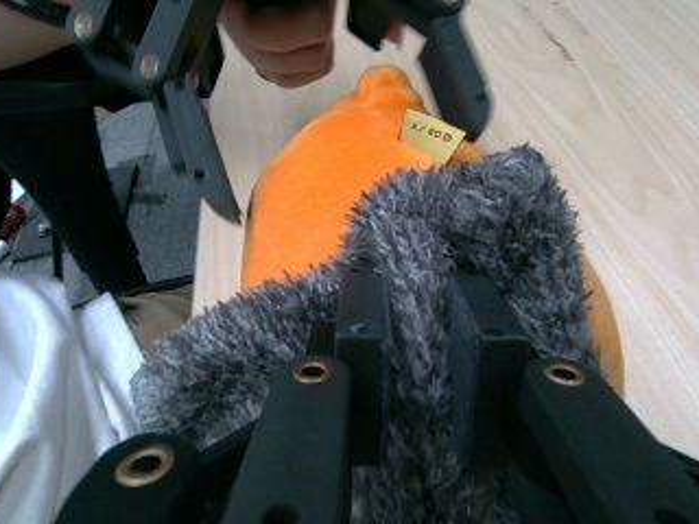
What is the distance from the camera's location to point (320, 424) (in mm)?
58

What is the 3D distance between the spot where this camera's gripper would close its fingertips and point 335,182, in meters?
0.043

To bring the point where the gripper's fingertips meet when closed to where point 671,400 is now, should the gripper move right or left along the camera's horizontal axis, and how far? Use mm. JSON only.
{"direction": "right", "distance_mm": 114}

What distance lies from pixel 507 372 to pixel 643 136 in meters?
0.264

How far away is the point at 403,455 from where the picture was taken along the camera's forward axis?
84 mm

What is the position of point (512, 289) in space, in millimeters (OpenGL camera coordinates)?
(33, -6, -96)

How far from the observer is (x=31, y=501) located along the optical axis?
9.24 inches

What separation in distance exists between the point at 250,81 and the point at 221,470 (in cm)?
35.9

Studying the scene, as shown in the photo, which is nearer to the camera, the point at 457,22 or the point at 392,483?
the point at 392,483

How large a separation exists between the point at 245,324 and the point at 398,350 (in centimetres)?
3.1

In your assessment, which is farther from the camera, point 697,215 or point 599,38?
point 599,38

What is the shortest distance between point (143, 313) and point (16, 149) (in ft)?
0.581

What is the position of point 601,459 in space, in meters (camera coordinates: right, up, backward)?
(0.028, -0.022, -0.052)

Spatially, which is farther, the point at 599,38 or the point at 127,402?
the point at 599,38

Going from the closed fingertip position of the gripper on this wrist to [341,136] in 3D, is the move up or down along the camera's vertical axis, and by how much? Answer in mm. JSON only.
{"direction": "up", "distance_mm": 48}

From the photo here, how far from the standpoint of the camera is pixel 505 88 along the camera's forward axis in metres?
0.320

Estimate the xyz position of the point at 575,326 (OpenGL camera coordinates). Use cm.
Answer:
(4.5, -1.3, -9.4)

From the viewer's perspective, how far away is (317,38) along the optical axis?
0.617ft

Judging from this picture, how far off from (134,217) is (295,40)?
1.283 metres

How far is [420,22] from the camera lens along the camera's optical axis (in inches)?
6.18

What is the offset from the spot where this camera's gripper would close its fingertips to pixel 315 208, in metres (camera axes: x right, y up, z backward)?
(-0.021, 0.024, -0.020)

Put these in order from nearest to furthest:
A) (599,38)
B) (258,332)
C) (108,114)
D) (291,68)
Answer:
(258,332) < (291,68) < (599,38) < (108,114)

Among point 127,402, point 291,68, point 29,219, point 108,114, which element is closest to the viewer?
point 291,68

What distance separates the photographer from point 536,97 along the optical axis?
1.013ft

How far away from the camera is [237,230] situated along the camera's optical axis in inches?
10.90

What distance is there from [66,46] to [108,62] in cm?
24.1

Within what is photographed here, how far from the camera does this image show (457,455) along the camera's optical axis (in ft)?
0.269
